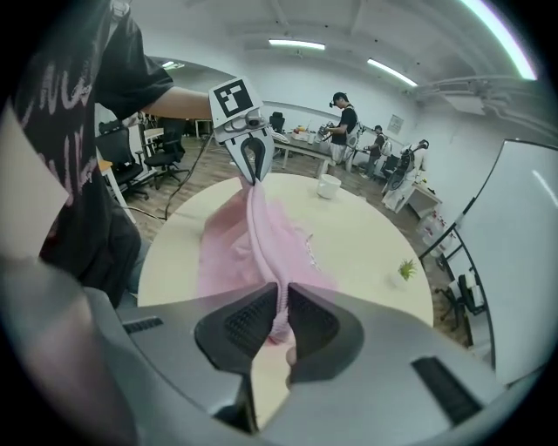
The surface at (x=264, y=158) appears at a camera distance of 0.24 meters.
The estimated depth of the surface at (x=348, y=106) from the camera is 1.39 meters.
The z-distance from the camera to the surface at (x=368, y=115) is 2.99 meters.
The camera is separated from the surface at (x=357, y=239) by 0.44 meters.
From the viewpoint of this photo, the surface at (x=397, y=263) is 0.38 meters away.
